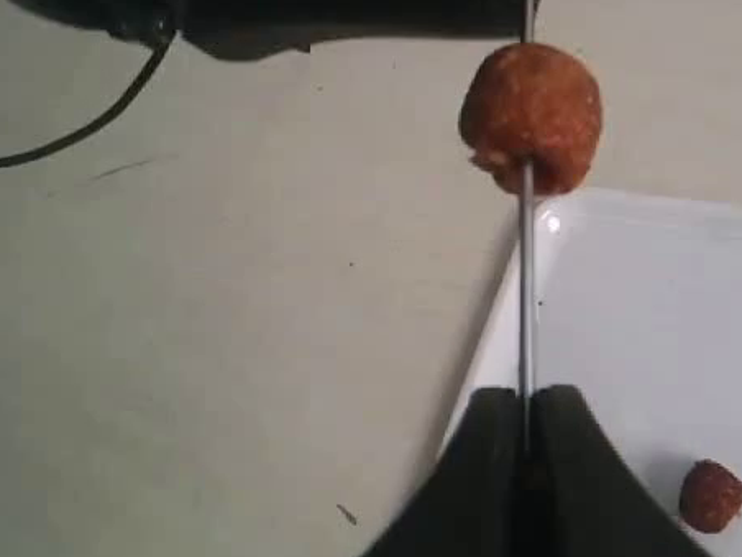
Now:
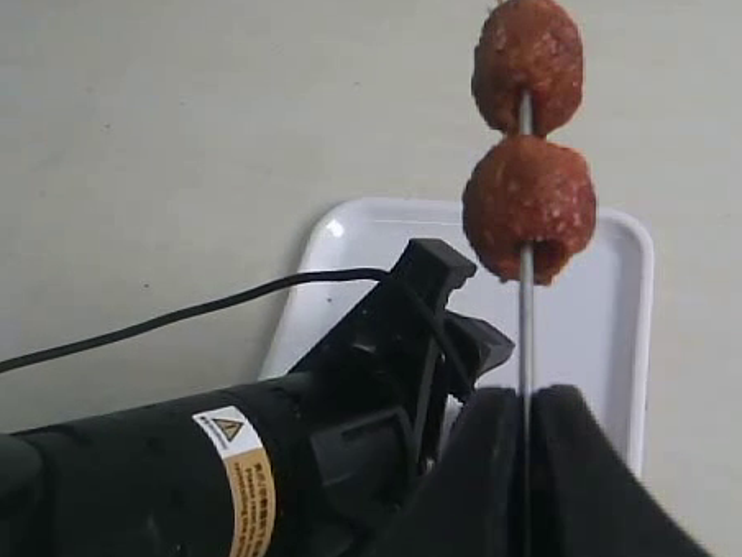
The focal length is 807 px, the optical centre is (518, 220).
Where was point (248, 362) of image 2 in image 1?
[450, 366]
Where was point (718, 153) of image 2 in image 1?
out of view
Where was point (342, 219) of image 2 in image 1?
[557, 212]
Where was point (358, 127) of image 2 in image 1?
hidden
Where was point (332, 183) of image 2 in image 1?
hidden
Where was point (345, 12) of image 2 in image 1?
out of view
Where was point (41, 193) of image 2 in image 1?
[254, 157]
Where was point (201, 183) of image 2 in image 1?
[409, 157]
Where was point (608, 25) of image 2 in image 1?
out of view
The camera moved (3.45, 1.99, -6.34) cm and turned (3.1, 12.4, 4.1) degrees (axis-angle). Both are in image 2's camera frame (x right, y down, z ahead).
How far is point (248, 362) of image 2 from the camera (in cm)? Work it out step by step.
Same point in image 1: (450, 366)
Lens distortion: small
With the camera's turn undone = (450, 366) rotated by (-3.1, -12.4, -4.1) degrees = (279, 430)
Disparity in y = 430 - 362 = 68 px
Pixels from centre = 430 - 220 = 210 px
Depth = (focal length * move down - pixels from centre * move ahead) / disparity = (807 * 1.99 - 210 * (-6.34)) / 68 = (1605.93 - (-1331.4)) / 68 = 2937.33 / 68 = 43.2 cm
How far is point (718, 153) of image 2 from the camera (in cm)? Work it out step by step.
Same point in image 1: out of view, so can't triangulate
Depth ≈ 46.4 cm
